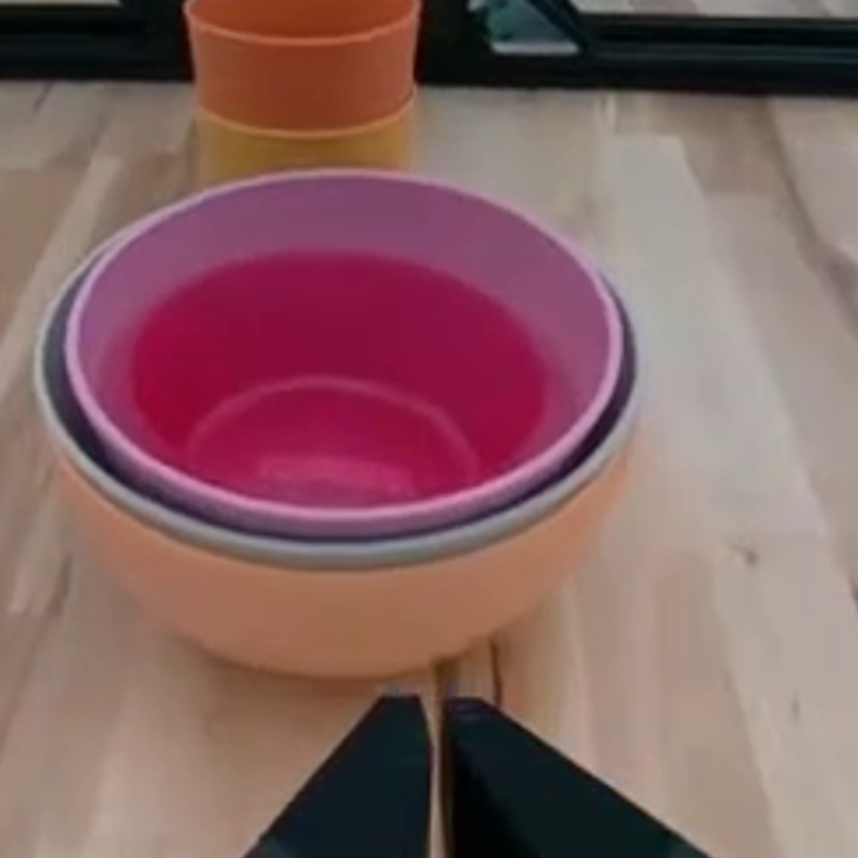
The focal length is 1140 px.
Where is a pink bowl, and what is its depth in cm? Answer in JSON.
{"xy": [351, 341], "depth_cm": 37.4}
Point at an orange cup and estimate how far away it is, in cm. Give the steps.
Location: (239, 152)
Edges: (197, 147), (411, 137)
Size in the image = √((411 - 197)² + (147 - 137)²) = 214 px
Physical size ≈ 7.6 cm
Distance from the camera = focal length · physical size / size in the image = 1140 · 7.6 / 214 = 40.5 cm
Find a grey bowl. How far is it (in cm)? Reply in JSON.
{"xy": [320, 551], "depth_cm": 26.3}
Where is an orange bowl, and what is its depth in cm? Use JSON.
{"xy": [372, 621], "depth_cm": 28.2}
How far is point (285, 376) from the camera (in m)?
0.377
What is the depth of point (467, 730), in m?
0.096
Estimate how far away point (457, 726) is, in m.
0.099
